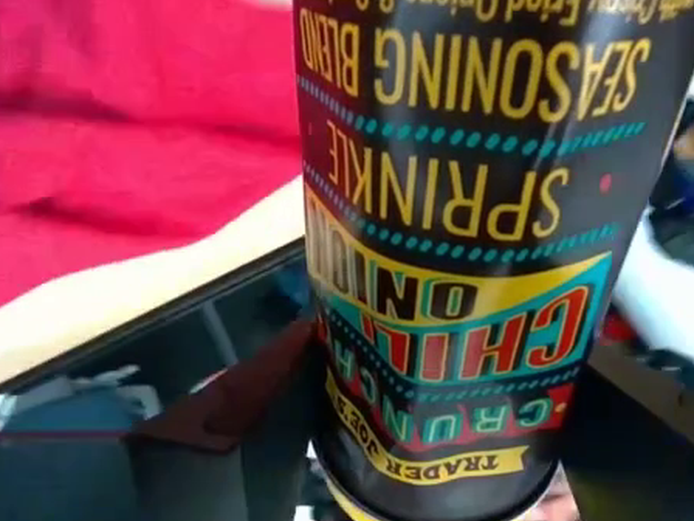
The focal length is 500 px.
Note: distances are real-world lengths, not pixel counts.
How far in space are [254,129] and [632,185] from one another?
0.672 feet

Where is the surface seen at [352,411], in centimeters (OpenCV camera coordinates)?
(0.1, 2.4, 8.1)

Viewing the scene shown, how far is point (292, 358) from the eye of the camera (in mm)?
85

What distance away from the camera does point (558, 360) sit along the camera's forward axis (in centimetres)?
7.0

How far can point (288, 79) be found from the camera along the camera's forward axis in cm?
22.8

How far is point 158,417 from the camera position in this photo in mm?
67

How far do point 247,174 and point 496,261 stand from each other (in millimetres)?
210

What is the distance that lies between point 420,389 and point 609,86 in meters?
0.045

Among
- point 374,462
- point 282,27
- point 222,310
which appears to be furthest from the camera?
point 222,310

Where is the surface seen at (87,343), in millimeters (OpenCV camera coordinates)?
(-185, 59, 366)

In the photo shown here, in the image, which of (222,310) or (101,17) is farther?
(222,310)

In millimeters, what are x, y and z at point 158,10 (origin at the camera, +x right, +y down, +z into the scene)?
(-62, -82, 166)

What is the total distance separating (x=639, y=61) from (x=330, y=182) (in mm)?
38

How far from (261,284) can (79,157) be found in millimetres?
228

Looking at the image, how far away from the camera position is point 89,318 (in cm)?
33.7

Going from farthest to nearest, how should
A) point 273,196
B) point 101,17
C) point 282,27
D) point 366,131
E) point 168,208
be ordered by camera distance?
point 273,196 → point 168,208 → point 282,27 → point 101,17 → point 366,131

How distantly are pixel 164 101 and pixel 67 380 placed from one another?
279 mm

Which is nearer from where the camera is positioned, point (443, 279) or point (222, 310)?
point (443, 279)

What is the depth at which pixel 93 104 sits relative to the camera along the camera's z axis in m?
0.182

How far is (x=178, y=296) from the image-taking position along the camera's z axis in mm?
377

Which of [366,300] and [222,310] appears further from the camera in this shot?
[222,310]

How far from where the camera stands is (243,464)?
6.2 cm

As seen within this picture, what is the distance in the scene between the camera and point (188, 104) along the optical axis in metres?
0.207
